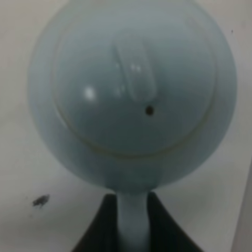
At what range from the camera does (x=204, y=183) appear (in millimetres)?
273

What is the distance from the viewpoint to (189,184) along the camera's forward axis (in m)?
0.264

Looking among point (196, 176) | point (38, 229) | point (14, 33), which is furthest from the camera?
point (196, 176)

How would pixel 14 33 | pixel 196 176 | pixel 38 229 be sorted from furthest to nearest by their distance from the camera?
pixel 196 176 > pixel 38 229 > pixel 14 33

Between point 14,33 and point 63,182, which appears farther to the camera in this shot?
point 63,182

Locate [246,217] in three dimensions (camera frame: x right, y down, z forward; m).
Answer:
(0.116, 0.088, 0.314)

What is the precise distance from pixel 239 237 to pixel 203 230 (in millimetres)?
53

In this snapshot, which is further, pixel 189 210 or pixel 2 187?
pixel 189 210

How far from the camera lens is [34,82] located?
6.94 inches

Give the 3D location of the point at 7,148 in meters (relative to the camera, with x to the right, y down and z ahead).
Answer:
(-0.066, 0.012, 0.178)

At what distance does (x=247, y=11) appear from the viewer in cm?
25.1

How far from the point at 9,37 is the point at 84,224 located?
0.128 meters

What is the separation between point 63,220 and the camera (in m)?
0.208

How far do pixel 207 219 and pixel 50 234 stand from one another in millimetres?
146

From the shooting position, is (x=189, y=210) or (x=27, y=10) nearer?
(x=27, y=10)

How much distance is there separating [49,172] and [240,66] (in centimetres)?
17.2

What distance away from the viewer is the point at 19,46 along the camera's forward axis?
170 millimetres

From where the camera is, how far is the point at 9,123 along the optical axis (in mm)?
176

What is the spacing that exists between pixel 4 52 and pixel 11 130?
43mm

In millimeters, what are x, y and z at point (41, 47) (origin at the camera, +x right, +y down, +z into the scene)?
(-46, -43, 175)

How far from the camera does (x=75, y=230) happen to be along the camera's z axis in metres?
0.214

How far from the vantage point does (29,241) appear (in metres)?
0.198

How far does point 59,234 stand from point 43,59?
11.2cm
